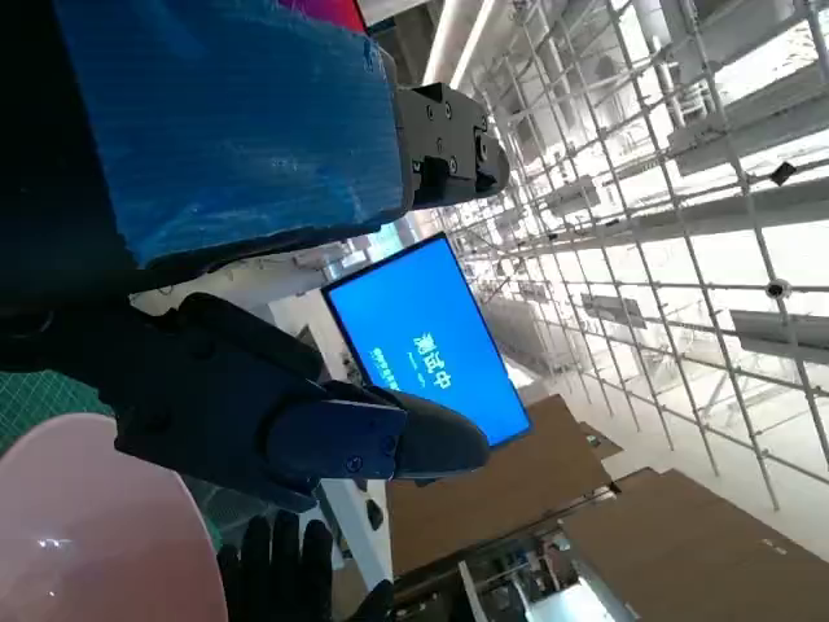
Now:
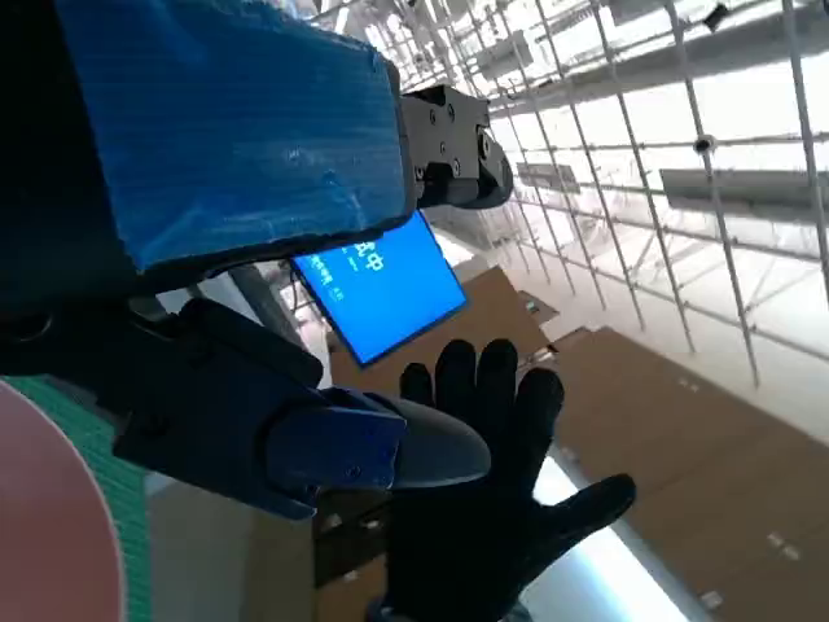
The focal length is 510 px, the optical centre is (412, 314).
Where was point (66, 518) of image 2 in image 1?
[187, 582]
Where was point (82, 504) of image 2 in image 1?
[201, 571]
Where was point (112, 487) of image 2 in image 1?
hidden
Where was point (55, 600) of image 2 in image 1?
out of view
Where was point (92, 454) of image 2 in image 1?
hidden
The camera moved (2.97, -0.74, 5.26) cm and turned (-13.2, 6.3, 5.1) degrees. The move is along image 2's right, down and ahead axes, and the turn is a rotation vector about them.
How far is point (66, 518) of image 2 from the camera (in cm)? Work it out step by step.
In image 1: (187, 582)
Lens distortion: small
Corrected for the turn = (187, 582) rotated by (13.2, -6.3, -5.1) degrees = (160, 475)
Disparity in x = 160 - 66 = 94 px
Pixels from centre = 160 - 412 = -252 px
Depth = (focal length · move right - pixels from centre · move ahead) / disparity = (510 · 2.97 - (-252) · 5.26) / 94 = (1514.7 - (-1325.52)) / 94 = 2840.22 / 94 = 30.2 cm
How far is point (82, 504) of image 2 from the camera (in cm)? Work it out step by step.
In image 1: (201, 571)
Lens distortion: small
Corrected for the turn = (201, 571) rotated by (13.2, -6.3, -5.1) degrees = (172, 464)
Disparity in x = 172 - 82 = 90 px
Pixels from centre = 172 - 412 = -240 px
Depth = (focal length · move right - pixels from centre · move ahead) / disparity = (510 · 2.97 - (-240) · 5.26) / 90 = (1514.7 - (-1262.4)) / 90 = 2777.1 / 90 = 30.9 cm
